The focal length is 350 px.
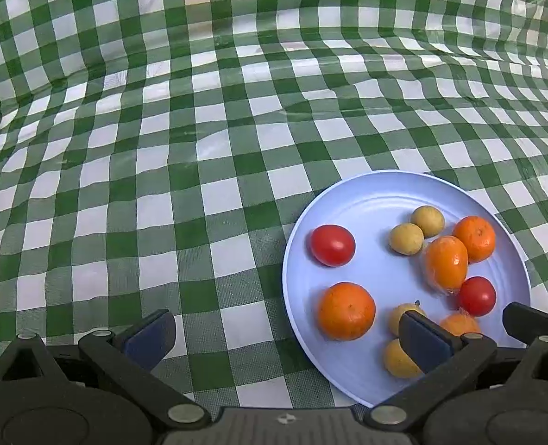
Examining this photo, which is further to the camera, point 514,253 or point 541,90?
point 541,90

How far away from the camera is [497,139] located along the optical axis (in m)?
0.334

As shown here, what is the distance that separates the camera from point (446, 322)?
20.0 centimetres

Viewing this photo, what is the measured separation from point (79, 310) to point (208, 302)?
10.8cm

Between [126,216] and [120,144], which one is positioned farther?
[120,144]

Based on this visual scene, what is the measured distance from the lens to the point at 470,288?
0.719 feet

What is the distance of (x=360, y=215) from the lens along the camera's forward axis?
0.905 feet

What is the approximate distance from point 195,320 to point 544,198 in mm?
378

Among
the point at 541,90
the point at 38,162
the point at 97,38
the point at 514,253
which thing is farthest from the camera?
the point at 541,90

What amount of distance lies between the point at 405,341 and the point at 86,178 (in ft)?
1.021

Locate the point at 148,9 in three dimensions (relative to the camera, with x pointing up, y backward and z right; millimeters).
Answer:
(280, -367, -168)

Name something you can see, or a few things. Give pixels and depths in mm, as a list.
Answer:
- pale blue plate [359, 208]: 278 mm

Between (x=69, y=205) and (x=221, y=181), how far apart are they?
151 millimetres

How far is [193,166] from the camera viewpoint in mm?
311

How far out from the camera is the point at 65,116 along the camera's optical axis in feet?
1.177

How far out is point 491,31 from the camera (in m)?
0.449

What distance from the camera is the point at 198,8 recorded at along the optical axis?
0.384 m

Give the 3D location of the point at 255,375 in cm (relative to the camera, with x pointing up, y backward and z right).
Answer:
(-10.2, -21.2, -1.3)
